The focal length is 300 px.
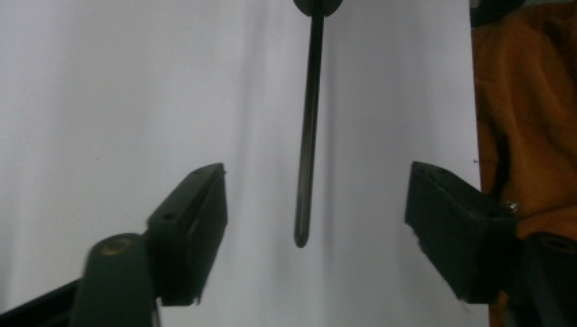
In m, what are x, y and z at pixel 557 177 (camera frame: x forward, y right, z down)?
(0.211, 0.193, 0.010)

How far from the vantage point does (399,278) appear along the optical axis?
0.169 metres

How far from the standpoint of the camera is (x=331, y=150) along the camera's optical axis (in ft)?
0.598

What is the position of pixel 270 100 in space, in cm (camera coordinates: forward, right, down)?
(18.8, -1.2, -4.0)

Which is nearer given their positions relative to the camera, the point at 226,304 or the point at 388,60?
the point at 226,304

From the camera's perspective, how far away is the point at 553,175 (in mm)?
212

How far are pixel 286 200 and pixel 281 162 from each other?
23 millimetres

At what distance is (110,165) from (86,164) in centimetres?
1.5

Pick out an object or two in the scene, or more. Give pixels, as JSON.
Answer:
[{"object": "stick", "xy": [305, 169]}]

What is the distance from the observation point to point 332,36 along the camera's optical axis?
7.75 inches

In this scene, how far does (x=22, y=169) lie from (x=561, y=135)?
1.172ft

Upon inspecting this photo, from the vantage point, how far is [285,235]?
17.3 centimetres

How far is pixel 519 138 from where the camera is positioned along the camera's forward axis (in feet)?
0.718

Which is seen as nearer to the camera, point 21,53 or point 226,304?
point 226,304

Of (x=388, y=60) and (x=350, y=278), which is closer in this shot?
(x=350, y=278)

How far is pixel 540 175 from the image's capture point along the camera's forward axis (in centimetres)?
21.4

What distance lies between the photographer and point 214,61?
0.193 meters

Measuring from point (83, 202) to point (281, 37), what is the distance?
16.1cm
